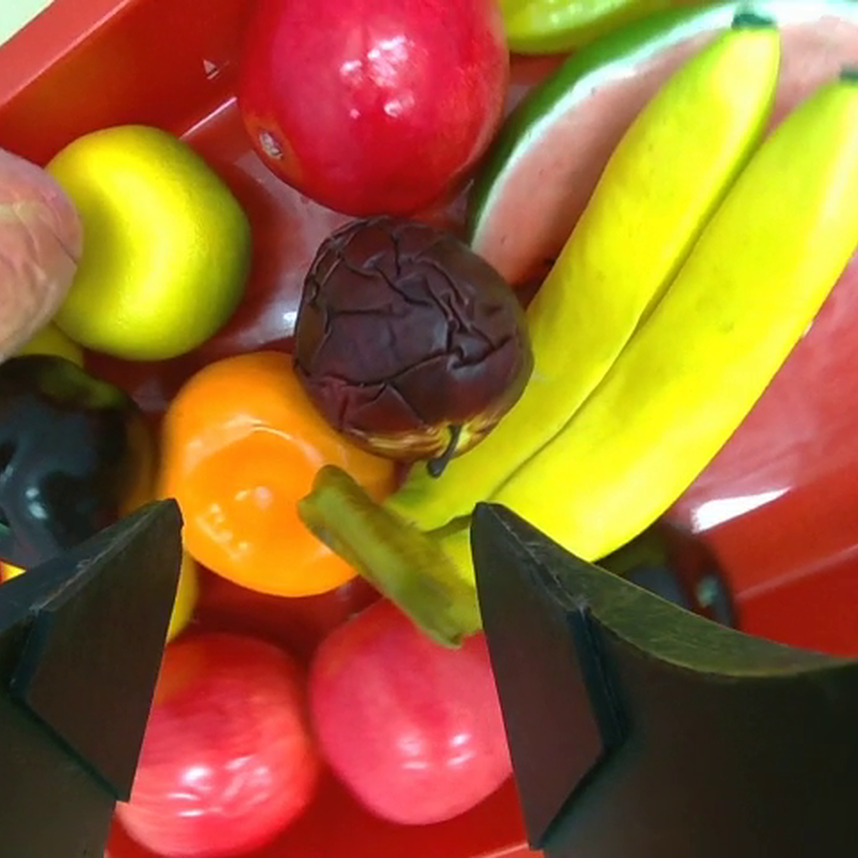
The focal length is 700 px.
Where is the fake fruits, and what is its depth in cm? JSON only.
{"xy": [412, 335], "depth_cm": 16.5}
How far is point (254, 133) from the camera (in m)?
0.196
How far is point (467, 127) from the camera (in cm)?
18.8
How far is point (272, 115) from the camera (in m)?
0.186
